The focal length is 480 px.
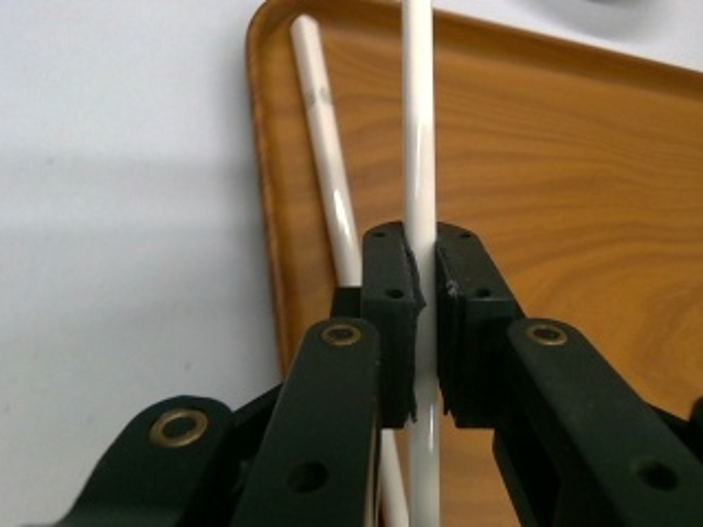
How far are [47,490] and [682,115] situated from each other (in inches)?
11.24

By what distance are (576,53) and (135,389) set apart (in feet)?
0.68

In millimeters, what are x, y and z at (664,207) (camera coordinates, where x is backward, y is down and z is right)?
(-193, -24, 134)

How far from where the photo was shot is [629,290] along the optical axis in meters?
0.17

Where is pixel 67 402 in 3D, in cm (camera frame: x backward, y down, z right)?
(-10.5, 3.0, -6.0)

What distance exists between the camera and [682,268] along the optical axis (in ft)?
0.60

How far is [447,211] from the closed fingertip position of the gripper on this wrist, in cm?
5.0

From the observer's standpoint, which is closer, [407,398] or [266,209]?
[407,398]

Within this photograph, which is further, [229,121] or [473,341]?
[229,121]

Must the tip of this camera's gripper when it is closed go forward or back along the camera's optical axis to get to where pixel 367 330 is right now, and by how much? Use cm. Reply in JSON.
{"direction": "back", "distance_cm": 3.7}

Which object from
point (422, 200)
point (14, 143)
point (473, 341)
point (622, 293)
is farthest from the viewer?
point (622, 293)

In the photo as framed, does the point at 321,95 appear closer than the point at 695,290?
Yes

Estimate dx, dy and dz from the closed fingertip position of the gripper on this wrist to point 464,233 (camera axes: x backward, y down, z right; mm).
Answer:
(9, -8, 7)

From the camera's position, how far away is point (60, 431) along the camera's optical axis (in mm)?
103

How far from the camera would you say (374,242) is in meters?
0.10

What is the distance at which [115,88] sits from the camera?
0.14 metres

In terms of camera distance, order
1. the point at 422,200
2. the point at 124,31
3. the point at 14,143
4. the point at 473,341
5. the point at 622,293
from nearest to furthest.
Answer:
the point at 473,341 → the point at 422,200 → the point at 14,143 → the point at 124,31 → the point at 622,293

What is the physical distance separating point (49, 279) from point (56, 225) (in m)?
0.01

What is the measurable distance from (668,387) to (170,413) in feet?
0.55

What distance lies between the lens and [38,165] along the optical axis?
0.395 ft

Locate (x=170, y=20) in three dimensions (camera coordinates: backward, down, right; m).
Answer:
(-0.148, -0.074, -0.055)

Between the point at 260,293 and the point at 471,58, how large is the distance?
0.13 metres

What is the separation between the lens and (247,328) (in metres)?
0.12

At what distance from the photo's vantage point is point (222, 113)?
14.4cm

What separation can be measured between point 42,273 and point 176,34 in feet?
0.27

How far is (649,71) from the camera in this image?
8.50 inches

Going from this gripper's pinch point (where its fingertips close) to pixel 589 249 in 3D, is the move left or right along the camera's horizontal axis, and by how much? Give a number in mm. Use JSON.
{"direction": "right", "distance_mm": 70}
